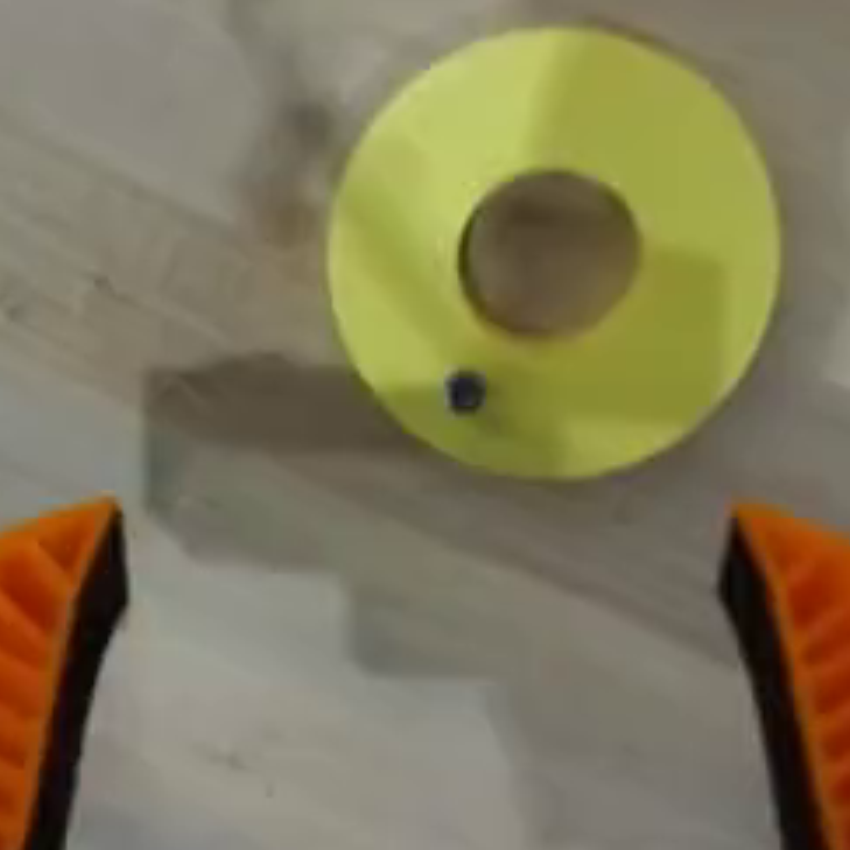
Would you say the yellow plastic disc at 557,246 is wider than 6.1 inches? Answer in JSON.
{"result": false}
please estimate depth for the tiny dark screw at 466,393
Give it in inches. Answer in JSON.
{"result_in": 10}
